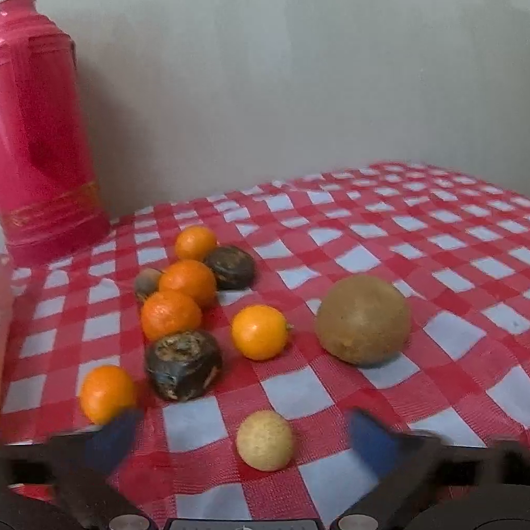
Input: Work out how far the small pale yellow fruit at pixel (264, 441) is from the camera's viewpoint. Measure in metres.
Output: approx. 0.150m
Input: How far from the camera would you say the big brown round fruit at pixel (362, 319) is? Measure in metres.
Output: approx. 0.196m
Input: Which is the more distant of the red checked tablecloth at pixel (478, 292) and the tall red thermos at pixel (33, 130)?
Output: the tall red thermos
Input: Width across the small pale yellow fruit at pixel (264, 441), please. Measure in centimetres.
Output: approx. 2.6cm
